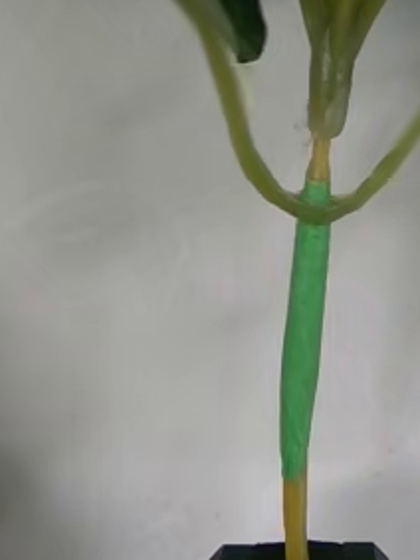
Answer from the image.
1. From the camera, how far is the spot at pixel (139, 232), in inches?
4.8 inches
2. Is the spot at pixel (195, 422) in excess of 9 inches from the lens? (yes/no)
no
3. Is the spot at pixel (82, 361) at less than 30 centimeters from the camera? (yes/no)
yes
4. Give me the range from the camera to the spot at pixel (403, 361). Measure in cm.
12.0 centimeters
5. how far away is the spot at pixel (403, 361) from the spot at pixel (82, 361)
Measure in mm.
50 millimeters
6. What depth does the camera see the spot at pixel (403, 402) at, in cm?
12.1 centimeters
